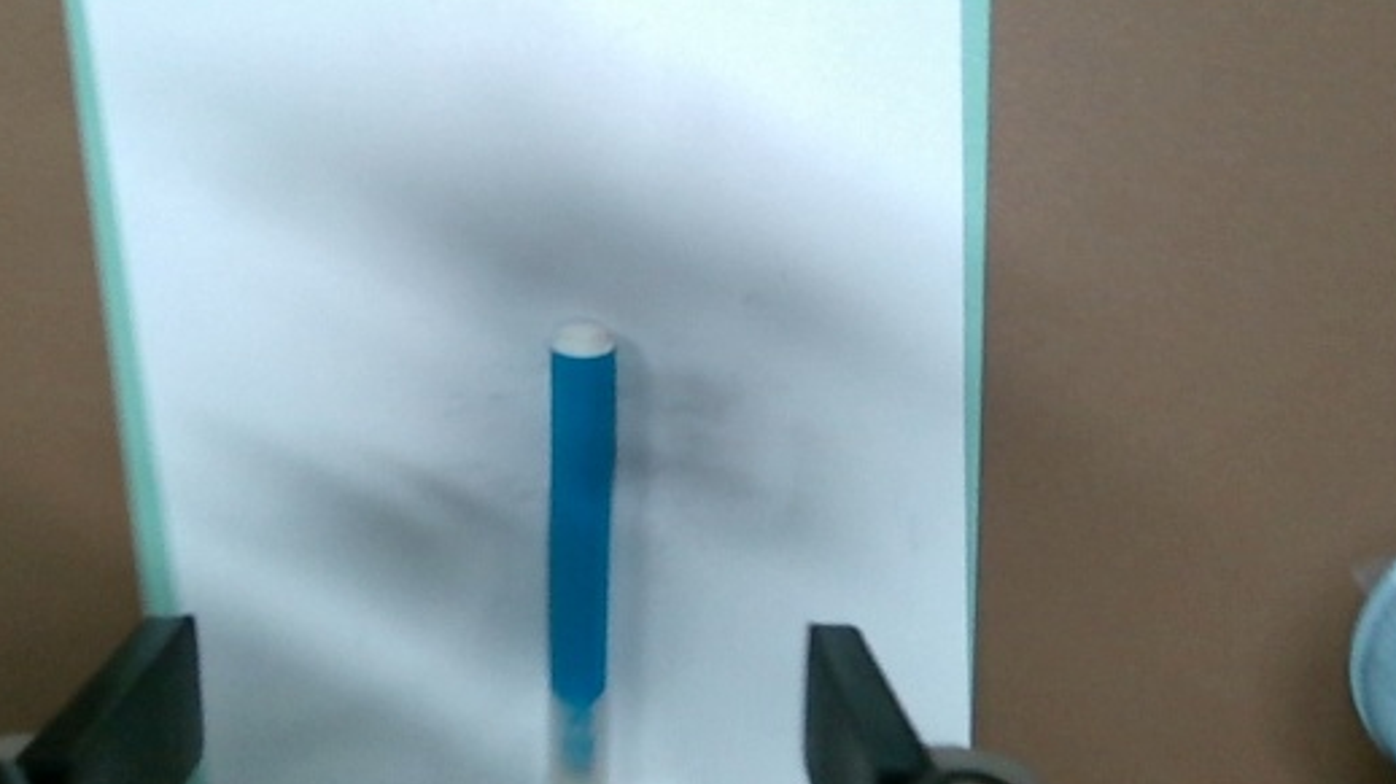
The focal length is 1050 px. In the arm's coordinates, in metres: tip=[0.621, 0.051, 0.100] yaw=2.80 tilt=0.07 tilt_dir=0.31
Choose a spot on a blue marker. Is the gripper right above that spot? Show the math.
Blue marker: pixel (583, 348)
Spot straight below the gripper: (555, 451)
Error right in the image ≈ 0.007 m
Error up in the image ≈ 0.026 m
Image right, in the arm's axes = (cos(yaw), sin(yaw)) = (cos(2.80), sin(2.80)) = (-0.942, 0.335)
Image up, in the arm's axes = (-sin(yaw), cos(yaw)) = (-0.335, -0.942)
Move = error right × image right + error up × image up = 0.007 × (-0.942, 0.335) + 0.026 × (-0.335, -0.942) = (-0.015, -0.022) m
Target = tip + move = (0.621, 0.051) + (-0.015, -0.022) = (0.606, 0.029) m
Length of the move = √((-0.015)² + (-0.022)²) = 0.027 m
Lined up (within 0.02 m)? 0.027 ≥ 0.02, so no
